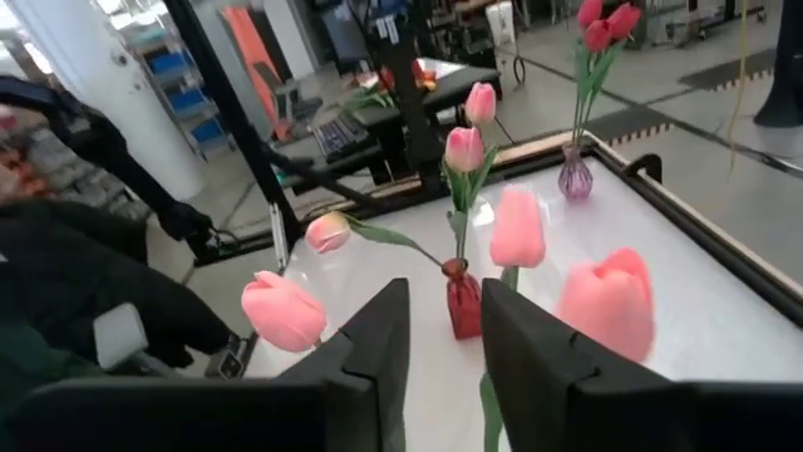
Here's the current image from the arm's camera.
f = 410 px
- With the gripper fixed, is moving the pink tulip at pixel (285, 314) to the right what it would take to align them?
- yes
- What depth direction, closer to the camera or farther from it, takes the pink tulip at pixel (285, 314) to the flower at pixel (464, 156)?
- farther
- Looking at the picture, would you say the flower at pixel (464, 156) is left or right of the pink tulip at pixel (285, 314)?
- right
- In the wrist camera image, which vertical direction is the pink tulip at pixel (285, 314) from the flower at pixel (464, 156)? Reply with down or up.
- down
